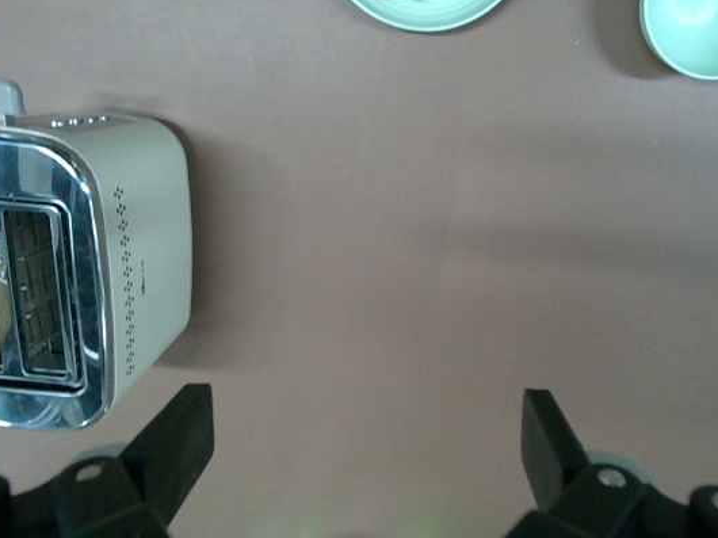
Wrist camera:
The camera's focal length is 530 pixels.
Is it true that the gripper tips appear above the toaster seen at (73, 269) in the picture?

no

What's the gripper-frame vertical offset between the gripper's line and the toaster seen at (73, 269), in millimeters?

4 millimetres up

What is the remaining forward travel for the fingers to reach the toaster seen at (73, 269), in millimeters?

229 millimetres

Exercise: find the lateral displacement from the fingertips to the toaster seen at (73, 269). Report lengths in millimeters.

237 millimetres left

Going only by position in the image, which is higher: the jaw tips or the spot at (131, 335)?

the spot at (131, 335)

